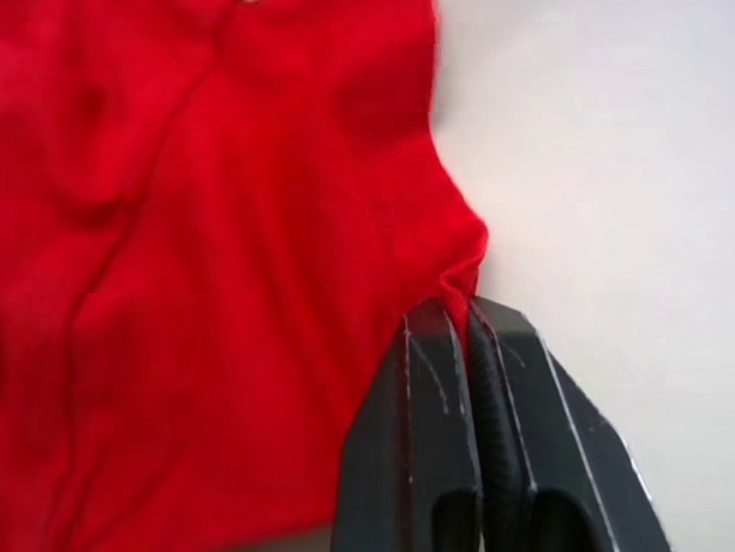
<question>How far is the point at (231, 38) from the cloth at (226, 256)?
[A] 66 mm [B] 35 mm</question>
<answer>A</answer>
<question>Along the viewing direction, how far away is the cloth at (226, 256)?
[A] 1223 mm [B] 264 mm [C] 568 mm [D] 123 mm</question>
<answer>D</answer>
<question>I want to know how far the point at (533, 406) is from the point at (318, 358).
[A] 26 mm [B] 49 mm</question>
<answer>B</answer>
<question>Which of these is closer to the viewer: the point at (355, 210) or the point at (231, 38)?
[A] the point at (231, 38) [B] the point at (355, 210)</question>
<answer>B</answer>
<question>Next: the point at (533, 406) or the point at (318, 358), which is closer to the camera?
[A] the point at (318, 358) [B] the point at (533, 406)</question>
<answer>B</answer>
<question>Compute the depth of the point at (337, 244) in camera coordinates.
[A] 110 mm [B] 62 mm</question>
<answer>A</answer>
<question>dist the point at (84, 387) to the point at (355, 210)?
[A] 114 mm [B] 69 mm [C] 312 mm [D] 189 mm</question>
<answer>B</answer>
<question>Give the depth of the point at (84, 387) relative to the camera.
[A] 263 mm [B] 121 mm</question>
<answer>B</answer>
